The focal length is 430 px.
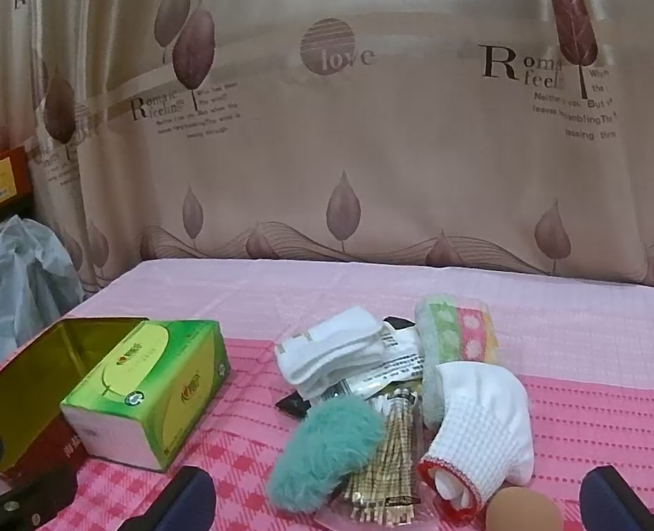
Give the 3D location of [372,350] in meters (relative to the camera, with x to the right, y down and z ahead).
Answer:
(0.032, 0.060, 0.302)

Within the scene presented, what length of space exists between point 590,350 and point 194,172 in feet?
2.029

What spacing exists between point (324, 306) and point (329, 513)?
29.0 cm

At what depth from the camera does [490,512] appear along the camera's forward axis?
196mm

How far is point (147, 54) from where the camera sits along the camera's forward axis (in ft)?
2.089

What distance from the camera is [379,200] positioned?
561 millimetres

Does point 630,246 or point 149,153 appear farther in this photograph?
point 149,153

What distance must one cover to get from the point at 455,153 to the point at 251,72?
0.303 m

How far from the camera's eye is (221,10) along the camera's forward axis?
0.555 metres

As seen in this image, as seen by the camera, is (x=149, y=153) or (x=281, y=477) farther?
(x=149, y=153)

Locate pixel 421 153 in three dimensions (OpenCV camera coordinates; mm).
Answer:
(110, -138, 509)

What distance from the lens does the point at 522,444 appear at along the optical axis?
0.735 ft

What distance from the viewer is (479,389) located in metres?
0.237

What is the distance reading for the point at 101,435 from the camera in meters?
0.294

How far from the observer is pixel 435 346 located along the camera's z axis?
0.300 metres

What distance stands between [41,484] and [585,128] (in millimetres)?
514

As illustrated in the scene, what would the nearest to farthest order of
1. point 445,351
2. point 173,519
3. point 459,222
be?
point 173,519, point 445,351, point 459,222

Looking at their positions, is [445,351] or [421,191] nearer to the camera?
[445,351]

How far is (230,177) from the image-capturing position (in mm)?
657

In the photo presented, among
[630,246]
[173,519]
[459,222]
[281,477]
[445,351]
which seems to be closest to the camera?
[173,519]

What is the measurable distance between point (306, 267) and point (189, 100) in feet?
1.074

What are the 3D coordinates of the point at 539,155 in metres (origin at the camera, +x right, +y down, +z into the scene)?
(0.231, -0.132, 0.438)

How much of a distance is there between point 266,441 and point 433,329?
0.154m
